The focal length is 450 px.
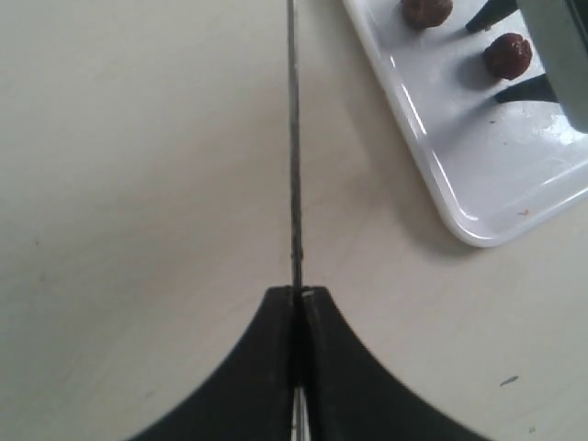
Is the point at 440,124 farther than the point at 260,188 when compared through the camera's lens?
Yes

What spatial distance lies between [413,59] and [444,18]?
2.7cm

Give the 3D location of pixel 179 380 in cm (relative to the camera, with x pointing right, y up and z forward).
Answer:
(-5.5, -8.8, 22.2)

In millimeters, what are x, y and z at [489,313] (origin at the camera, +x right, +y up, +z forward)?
(118, -68, 273)

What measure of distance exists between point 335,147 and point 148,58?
112 mm

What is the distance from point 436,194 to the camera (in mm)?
264

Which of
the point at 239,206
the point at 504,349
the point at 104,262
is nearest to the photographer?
the point at 104,262

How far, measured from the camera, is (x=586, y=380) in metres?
0.286

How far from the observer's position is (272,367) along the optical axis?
0.257 feet

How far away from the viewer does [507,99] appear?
0.944 feet

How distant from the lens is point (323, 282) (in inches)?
9.76

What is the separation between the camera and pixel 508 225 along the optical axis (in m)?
0.276

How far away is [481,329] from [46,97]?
0.269 metres

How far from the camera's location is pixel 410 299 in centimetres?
26.0

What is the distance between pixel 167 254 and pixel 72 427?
3.43 inches

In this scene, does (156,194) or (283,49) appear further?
(283,49)

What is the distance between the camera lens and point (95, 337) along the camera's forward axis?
21.6 centimetres

